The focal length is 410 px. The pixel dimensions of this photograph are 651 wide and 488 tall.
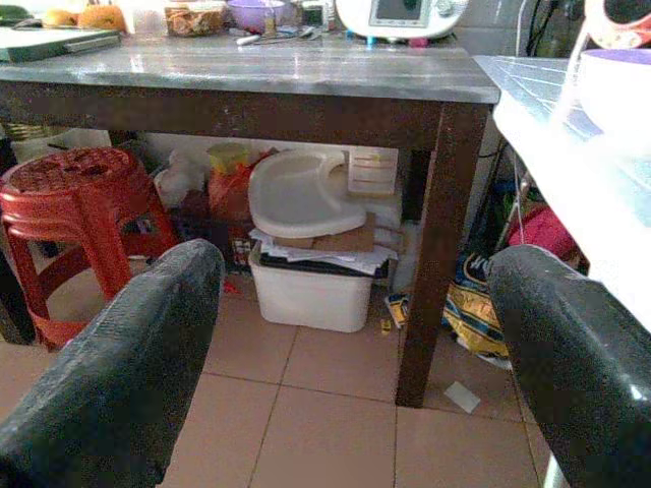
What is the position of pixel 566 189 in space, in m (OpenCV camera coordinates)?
(0.178, -0.035, 0.303)

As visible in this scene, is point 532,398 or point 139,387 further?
point 532,398

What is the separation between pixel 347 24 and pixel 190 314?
0.900 metres

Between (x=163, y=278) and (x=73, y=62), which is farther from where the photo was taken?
(x=73, y=62)

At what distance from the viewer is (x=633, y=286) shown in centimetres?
21.2

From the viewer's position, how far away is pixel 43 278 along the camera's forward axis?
1.037 m

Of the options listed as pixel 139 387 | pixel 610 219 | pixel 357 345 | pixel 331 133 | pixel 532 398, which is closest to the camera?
pixel 139 387

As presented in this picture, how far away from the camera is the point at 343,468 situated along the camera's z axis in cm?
81.8

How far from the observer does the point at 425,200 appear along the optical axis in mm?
661

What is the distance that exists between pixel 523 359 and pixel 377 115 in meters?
0.532

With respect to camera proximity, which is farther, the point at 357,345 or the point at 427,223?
the point at 357,345

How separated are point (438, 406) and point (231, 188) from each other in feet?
2.626

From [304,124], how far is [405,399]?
648 millimetres

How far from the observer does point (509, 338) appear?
0.092 m

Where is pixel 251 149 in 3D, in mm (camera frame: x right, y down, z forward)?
(-225, -271, 1283)

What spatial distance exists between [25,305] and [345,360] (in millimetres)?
812

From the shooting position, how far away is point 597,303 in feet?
0.229

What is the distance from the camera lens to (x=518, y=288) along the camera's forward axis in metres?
0.087

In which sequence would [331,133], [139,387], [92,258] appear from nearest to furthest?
[139,387], [331,133], [92,258]

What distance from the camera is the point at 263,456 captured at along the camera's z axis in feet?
2.742

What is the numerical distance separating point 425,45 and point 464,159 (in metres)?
0.376

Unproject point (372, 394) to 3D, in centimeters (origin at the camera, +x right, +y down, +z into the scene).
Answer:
(11.2, 36.4, 95.1)

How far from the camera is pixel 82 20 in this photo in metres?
0.901
